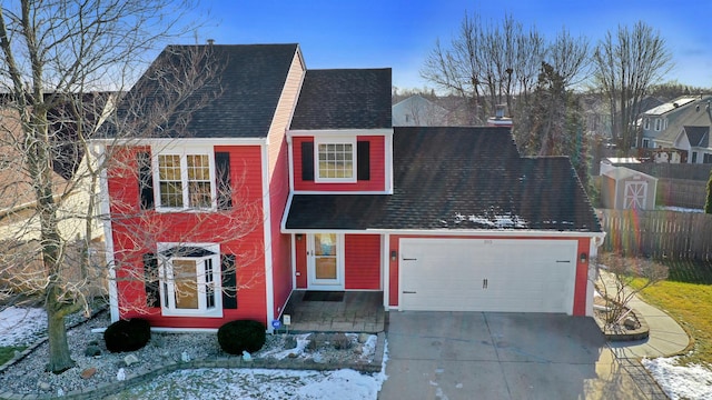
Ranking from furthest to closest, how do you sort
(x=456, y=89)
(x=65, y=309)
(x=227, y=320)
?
1. (x=456, y=89)
2. (x=227, y=320)
3. (x=65, y=309)

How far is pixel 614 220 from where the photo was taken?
57.2 feet

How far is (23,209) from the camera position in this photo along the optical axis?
14.6m

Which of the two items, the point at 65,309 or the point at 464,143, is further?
the point at 464,143

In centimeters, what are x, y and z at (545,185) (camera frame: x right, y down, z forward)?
(540, -43, 1357)

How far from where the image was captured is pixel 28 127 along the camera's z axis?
8.50m

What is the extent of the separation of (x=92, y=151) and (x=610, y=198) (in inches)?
914

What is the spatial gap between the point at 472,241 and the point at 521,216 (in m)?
1.48

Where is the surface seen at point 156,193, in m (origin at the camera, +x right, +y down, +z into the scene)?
(-4.54, -0.14, 10.85)

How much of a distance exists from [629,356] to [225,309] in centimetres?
915

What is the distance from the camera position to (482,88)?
32.6 m

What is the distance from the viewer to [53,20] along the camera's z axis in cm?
868

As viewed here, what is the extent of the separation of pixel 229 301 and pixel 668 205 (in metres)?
25.6

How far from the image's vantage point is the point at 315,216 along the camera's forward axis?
41.2 ft

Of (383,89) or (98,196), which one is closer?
(98,196)

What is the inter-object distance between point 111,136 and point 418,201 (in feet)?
25.1

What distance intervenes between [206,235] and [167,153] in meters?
2.01

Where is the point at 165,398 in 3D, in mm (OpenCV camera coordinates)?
(-3612, 3759, 9031)

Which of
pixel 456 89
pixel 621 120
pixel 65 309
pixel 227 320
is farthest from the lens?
pixel 621 120

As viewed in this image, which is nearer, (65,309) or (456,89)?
(65,309)

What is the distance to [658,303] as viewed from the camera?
1324cm

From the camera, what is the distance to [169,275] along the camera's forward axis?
11.1 m

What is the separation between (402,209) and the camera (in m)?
12.7
